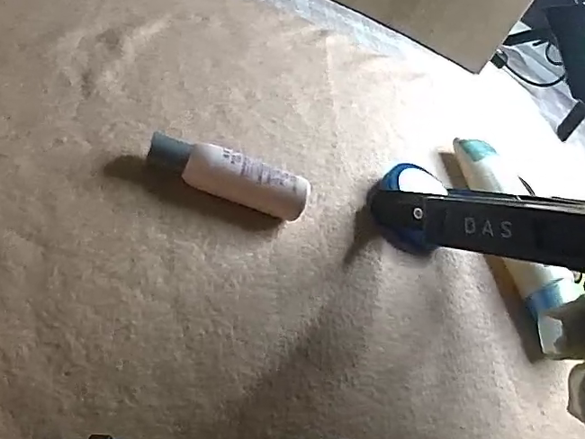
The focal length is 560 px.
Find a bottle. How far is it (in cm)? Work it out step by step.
Position in the image: (233, 178)
Opposite edges: (150, 146), (306, 204)
Apparent size = sqrt((306 - 150)^2 + (204 - 146)^2) = 166 px
Real size: about 7.1 cm
Distance from the camera = focal length * real size / apparent size = 560 * 7.1 / 166 = 24.0 cm
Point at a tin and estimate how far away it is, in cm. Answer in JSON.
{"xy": [392, 183], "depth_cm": 28.1}
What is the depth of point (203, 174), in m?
0.226
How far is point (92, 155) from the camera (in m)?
0.225
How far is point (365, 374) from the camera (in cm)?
23.1
